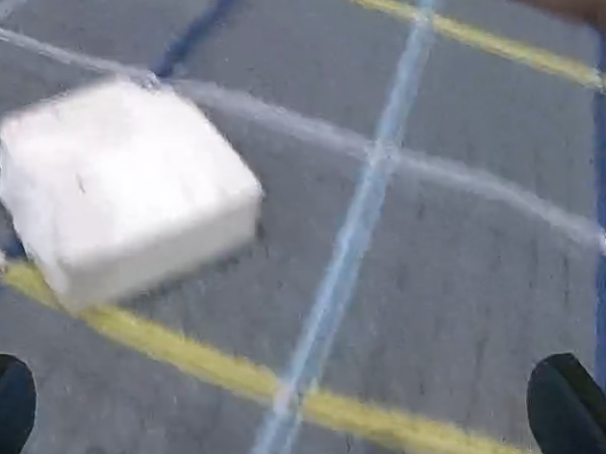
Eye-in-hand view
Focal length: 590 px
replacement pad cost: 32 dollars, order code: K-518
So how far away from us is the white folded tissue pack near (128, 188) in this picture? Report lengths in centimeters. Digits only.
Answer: 17.9
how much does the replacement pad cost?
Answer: The replacement pad costs 32 dollars.
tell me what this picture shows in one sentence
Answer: A blurry white block-shaped object sits on a gray surface crossed by yellow, white and blue lines, with two dark gripper tips at the bottom corners.
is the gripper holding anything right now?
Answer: No, there's nothing between the gripper's fingers.
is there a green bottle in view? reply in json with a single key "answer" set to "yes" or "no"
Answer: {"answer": "no"}
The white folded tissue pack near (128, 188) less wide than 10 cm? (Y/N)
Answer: Y
